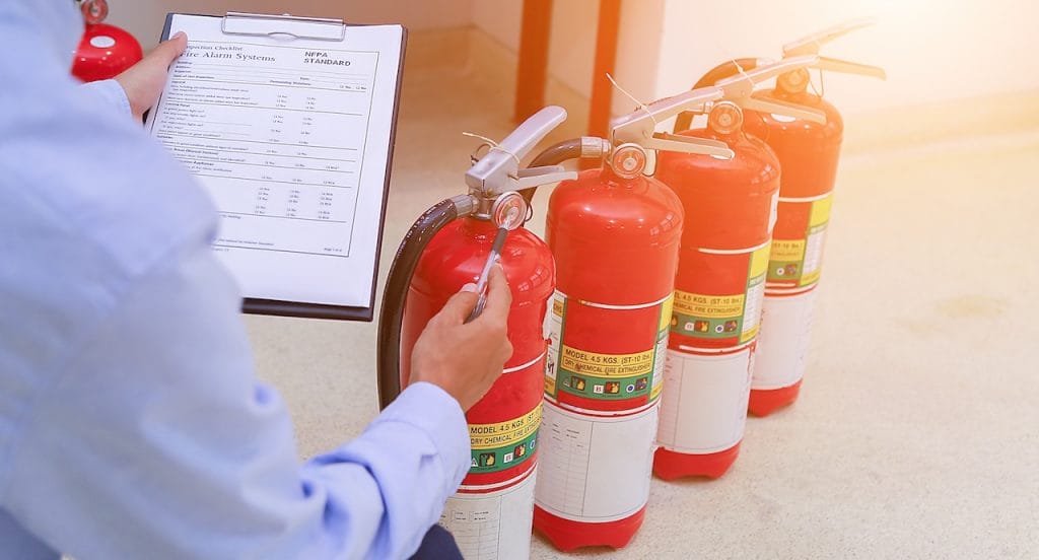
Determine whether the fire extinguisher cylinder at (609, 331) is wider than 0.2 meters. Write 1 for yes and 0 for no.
0
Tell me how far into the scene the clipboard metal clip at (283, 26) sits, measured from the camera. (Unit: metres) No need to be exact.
approximately 1.8 meters
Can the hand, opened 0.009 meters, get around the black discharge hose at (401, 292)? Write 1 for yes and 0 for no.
0
